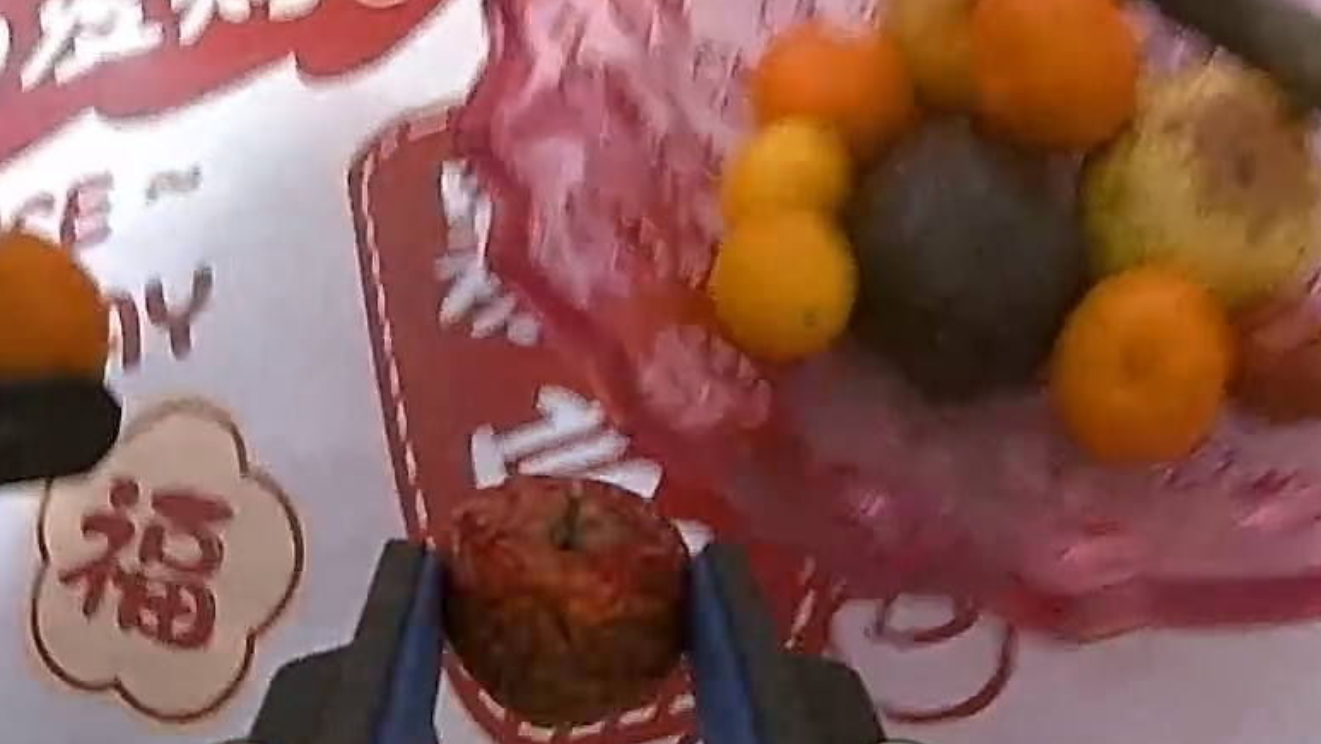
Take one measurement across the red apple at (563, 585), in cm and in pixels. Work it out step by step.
True size ≈ 3.1 cm
Edges: (558, 734), (567, 476)
Size in pixels = √((567 - 558)² + (734 - 476)²) = 258 px
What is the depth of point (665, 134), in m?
0.270
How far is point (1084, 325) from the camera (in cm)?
19.8
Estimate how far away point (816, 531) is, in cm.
15.8
